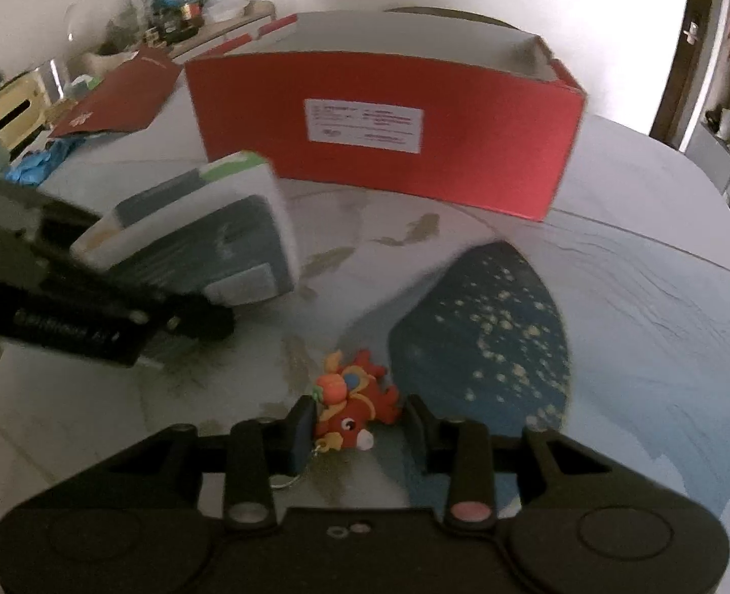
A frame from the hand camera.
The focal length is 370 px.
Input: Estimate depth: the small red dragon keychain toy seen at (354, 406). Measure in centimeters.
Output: about 14.1 cm
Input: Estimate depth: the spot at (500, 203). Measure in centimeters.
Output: about 25.7 cm
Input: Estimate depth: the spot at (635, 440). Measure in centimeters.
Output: about 15.3 cm
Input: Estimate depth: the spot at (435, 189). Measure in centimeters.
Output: about 26.4 cm
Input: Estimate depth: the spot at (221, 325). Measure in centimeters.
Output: about 17.2 cm
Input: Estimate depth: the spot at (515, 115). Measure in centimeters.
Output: about 19.8 cm
